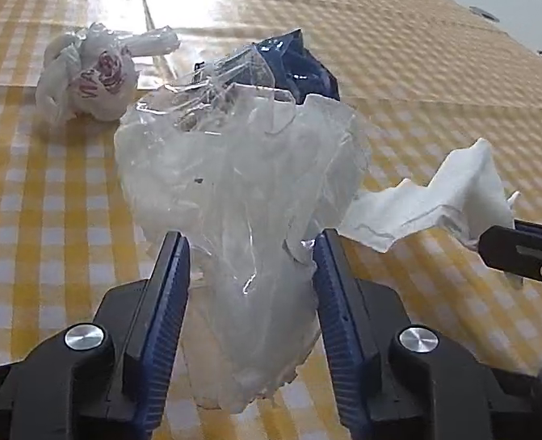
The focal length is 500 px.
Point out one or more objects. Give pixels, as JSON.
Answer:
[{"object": "crumpled clear plastic bag", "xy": [243, 183]}]

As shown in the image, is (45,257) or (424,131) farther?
(424,131)

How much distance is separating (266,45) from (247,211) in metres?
0.175

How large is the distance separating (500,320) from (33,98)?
0.298 meters

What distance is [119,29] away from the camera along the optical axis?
1.284ft

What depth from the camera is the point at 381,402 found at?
0.078m

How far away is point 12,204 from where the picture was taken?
8.37 inches

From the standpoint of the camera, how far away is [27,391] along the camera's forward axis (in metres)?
0.070

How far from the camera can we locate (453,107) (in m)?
0.416

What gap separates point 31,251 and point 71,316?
0.127 feet

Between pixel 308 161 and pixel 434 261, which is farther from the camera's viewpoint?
pixel 434 261

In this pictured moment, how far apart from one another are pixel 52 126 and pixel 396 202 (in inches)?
7.65

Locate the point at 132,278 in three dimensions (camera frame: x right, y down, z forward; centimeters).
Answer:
(-5.7, 2.6, 20.2)

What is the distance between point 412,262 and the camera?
249 mm

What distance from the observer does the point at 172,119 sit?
15.0cm

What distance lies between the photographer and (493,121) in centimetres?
41.3

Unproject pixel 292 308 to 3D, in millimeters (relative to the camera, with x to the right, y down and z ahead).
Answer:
(6, 23, 128)

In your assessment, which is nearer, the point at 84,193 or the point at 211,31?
the point at 84,193
